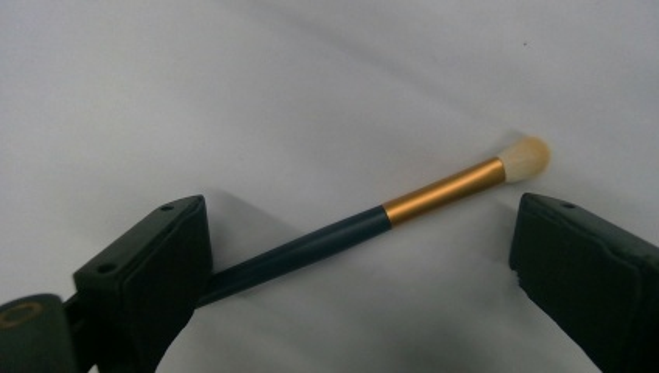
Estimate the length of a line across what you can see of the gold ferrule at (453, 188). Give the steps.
Physical size ≈ 3.5 cm
Edges: (388, 215), (502, 168)
Size in the image = √((502 − 388)² + (215 − 168)²) = 123 px
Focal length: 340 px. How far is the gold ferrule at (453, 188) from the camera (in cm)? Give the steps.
Distance = focal length × physical size / size in the image = 340 × 3.5 / 123 = 9.7 cm
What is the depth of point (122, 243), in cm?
6.4
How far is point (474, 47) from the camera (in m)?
0.10
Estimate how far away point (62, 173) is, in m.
0.10
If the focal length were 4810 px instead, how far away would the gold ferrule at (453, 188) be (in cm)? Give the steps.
Distance = focal length × physical size / size in the image = 4810 × 3.5 / 123 = 136.9 cm
